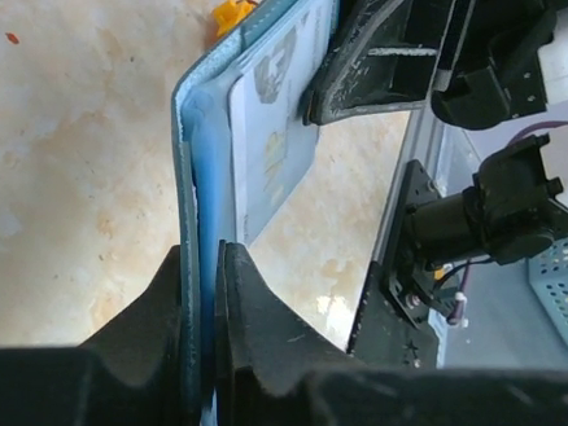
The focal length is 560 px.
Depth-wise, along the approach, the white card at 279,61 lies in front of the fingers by 2 in.
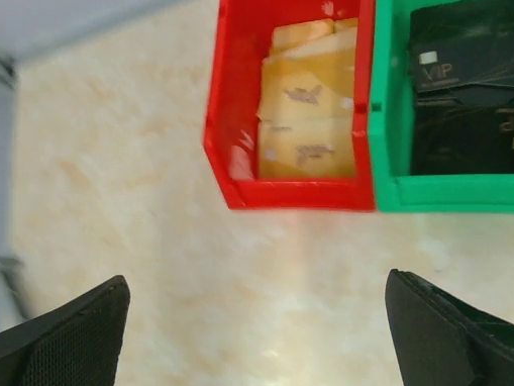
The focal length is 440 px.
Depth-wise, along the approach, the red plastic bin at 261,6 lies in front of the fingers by 11 in.
